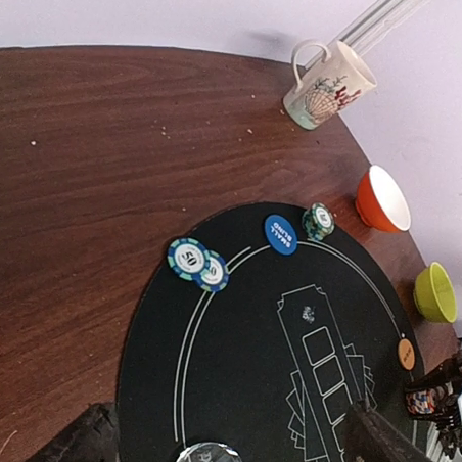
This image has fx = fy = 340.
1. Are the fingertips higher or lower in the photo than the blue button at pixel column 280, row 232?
Lower
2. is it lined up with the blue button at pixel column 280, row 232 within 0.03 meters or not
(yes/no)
No
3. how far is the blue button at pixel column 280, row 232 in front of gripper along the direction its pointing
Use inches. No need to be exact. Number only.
12
